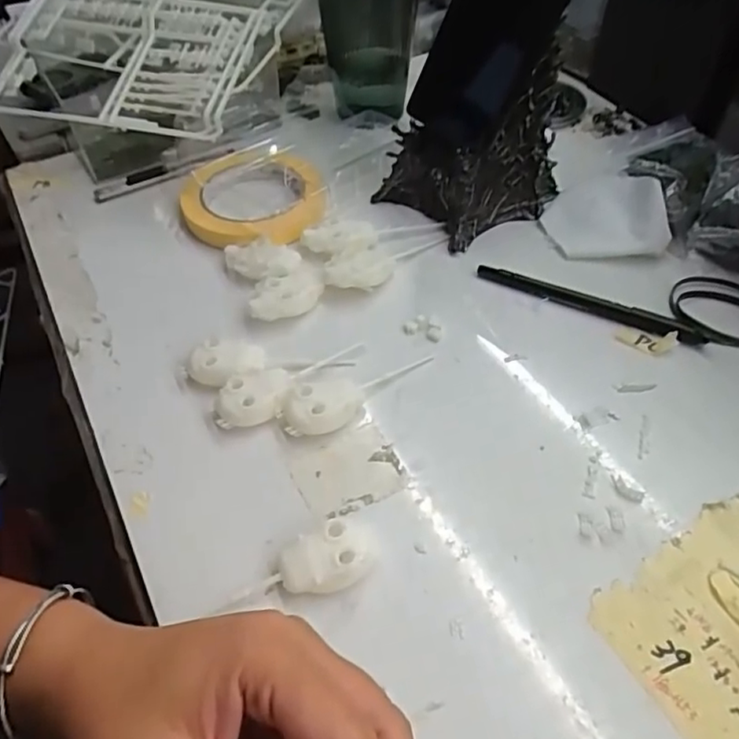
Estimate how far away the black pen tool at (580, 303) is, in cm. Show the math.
Edges: (477, 269), (709, 340)
Real size across the view ≈ 15.5 cm
Apparent size = √((709 − 477)² + (340 − 269)²) = 243 px
Focal length ≈ 610 px
Distance from the camera = focal length × real size / apparent size = 610 × 15.5 / 243 = 38.9 cm
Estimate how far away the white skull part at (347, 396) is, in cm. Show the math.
Edges: (286, 391), (432, 360)
Real size across the view ≈ 8.4 cm
Apparent size = √((432 − 286)² + (391 − 360)²) = 149 px
Distance from the camera = focal length × real size / apparent size = 610 × 8.4 / 149 = 34.4 cm
